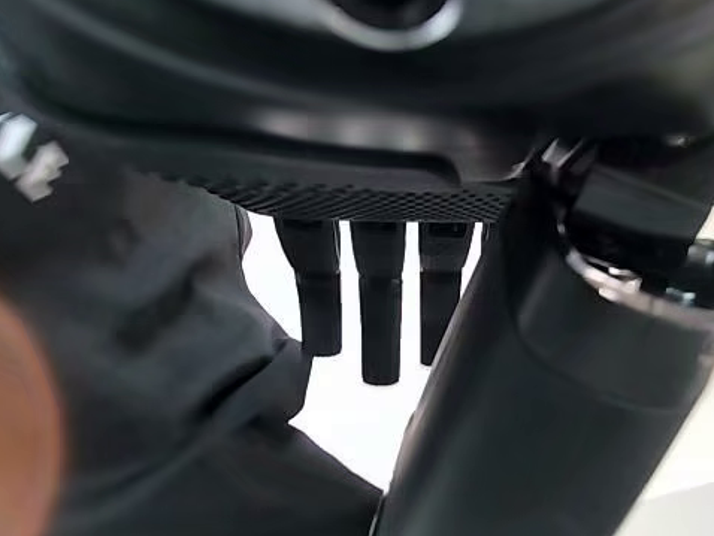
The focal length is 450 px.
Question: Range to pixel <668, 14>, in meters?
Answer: 0.047 meters

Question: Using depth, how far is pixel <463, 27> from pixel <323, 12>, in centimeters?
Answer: 1.5 centimeters

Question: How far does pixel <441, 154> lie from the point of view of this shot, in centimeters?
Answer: 6.4 centimeters

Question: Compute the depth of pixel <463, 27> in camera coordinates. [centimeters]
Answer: 5.1 centimeters

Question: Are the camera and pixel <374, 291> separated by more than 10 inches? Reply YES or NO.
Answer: NO

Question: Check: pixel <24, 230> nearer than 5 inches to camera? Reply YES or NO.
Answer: NO

